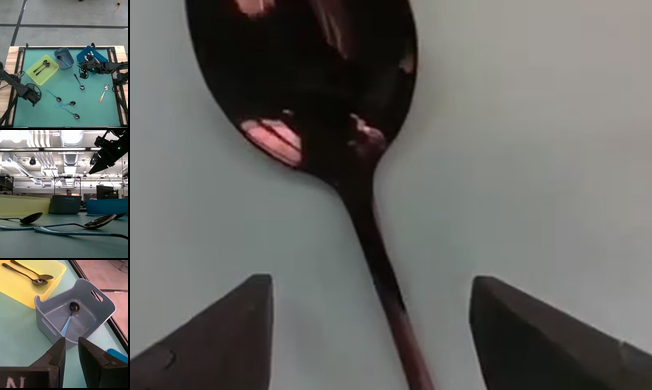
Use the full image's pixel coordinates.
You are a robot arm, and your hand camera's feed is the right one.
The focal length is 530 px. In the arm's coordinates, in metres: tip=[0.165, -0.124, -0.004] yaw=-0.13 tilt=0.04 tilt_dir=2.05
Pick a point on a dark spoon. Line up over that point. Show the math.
Dark spoon: at (301, 30)
Spot straight below the gripper: (372, 280)
Error right in the image: about -0.014 m
Error up in the image: about 0.054 m
Image right, in the arm's axes = (cos(yaw), sin(yaw)) = (cos(-0.13), sin(-0.13)) = (0.992, -0.130)
Image up, in the arm's axes = (-sin(yaw), cos(yaw)) = (0.130, 0.992)
Move = error right * image right + error up * image up = -0.014 * (0.992, -0.130) + 0.054 * (0.130, 0.992) = (-0.007, 0.055) m
New position = tip + move = (0.165, -0.124) + (-0.007, 0.055) = (0.158, -0.069) m
Distance to move = sqrt((-0.007)^2 + 0.055^2) = 0.055 m
Already lined up (within 0.02 m)? 0.055 >= 0.02, so no
